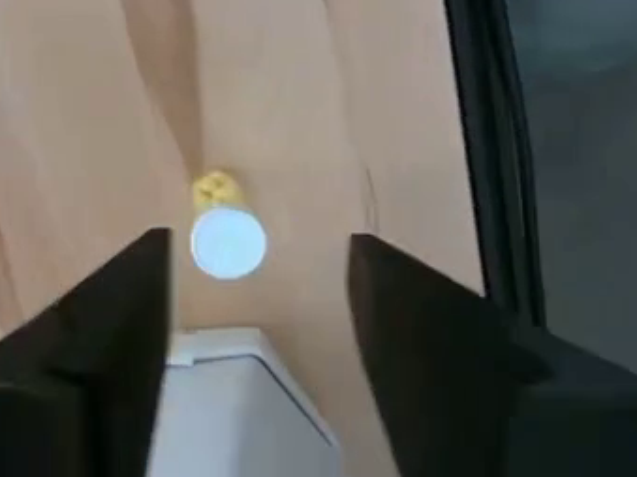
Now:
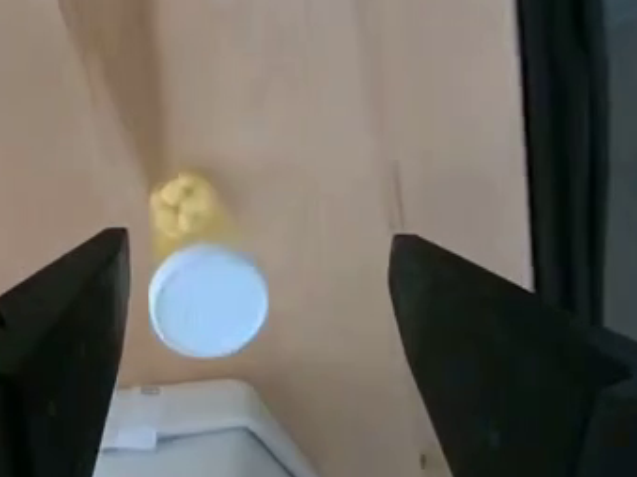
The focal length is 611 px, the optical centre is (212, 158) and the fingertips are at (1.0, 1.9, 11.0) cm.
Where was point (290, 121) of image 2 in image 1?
[290, 134]
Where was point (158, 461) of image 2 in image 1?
[194, 375]
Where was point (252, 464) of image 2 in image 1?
[260, 381]
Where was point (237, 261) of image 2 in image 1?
[251, 225]
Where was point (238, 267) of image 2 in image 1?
[252, 228]
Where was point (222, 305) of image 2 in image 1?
[237, 241]
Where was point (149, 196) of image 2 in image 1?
[191, 185]
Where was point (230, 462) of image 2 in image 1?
[244, 379]
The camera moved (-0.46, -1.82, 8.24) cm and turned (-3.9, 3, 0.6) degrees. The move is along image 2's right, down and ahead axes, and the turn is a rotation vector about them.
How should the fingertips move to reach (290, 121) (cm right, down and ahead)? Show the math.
Match in image 1: (290, 134)
Lens distortion: small
With the camera's turn undone = (290, 134) rotated by (3.9, -3, -0.6) degrees = (257, 92)
Shift in x = 257 - 290 = -33 px
Pixels from centre = 257 - 212 = 45 px
Depth = (focal length × move right - pixels from centre × move ahead) / shift = (611 × (-0.46) - 45 × 8.24) / (-33) = (-281.06 - 370.8) / (-33) = -651.86 / (-33) = 19.8 cm
Right of the camera = (x - centre x) × depth / focal length = (290 - 212) × 19.8 / 611 = 2.5 cm
Down from the camera = (y - centre y) × depth / focal length = (121 - 158) × 19.8 / 611 = -1.2 cm
Offset = (right, down, depth) - fingertips = (2.5, -1.2, 19.8) - (1.0, 1.9, 11.0) = (1.5, -3.1, 8.8) cm
Between the fingers? no
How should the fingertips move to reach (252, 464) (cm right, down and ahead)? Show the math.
Match in image 1: (260, 381)
Lens distortion: small
With the camera's turn undone = (260, 381) rotated by (3.9, -3, -0.6) degrees = (229, 334)
Shift in y = 334 - 464 = -130 px
Pixels from centre = 334 - 158 = 176 px
Depth = (focal length × move down - pixels from centre × move ahead) / shift = (611 × (-1.82) - 176 × 8.24) / (-130) = (-1112.02 - 1450.24) / (-130) = -2562.26 / (-130) = 19.7 cm
Right of the camera = (x - centre x) × depth / focal length = (252 - 212) × 19.7 / 611 = 1.3 cm
Down from the camera = (y - centre y) × depth / focal length = (464 - 158) × 19.7 / 611 = 9.9 cm
Offset = (right, down, depth) - fingertips = (1.3, 9.9, 19.7) - (1.0, 1.9, 11.0) = (0.3, 8.0, 8.7) cm
Between the fingers? no
